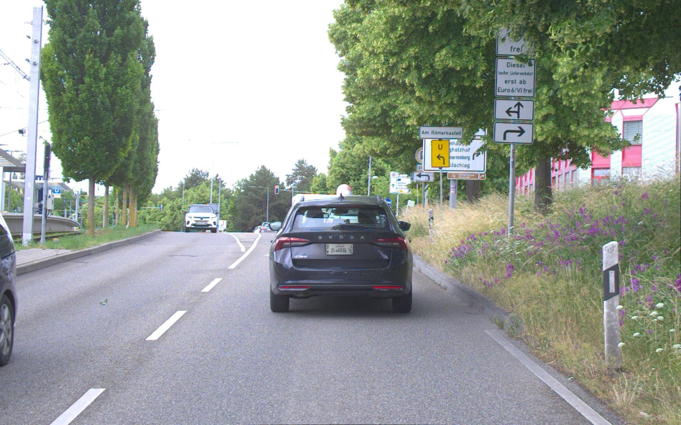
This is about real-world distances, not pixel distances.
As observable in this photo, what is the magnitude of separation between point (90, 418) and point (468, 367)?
3.72 m

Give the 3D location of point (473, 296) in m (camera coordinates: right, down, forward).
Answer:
(1.89, 1.22, 17.00)

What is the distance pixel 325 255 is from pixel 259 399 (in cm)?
451

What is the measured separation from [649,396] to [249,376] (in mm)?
3182

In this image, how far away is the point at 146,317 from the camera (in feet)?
48.0

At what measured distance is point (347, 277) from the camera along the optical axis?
1376 cm

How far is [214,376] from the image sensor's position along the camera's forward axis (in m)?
9.95

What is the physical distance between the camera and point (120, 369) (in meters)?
10.4

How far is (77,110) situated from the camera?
137 feet

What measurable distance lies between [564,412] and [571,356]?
180 centimetres

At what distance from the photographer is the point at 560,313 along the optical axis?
12.7 meters

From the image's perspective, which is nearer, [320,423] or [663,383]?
[320,423]

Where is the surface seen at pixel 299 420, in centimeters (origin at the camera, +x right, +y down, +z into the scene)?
(-25, 140, 806)

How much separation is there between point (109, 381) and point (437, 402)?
2702 mm

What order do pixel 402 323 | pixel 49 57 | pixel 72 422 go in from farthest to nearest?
pixel 49 57 > pixel 402 323 > pixel 72 422

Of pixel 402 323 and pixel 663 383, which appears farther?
pixel 402 323

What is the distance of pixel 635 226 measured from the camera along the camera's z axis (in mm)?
15684

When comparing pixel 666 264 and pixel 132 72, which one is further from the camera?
pixel 132 72

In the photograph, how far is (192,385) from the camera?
9.52 metres

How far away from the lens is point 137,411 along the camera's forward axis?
8.40m

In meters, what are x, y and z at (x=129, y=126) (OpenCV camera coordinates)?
(-7.31, -2.85, 42.53)

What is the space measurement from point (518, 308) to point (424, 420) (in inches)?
228

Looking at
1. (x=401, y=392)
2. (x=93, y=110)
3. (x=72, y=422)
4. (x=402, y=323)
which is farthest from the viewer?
(x=93, y=110)
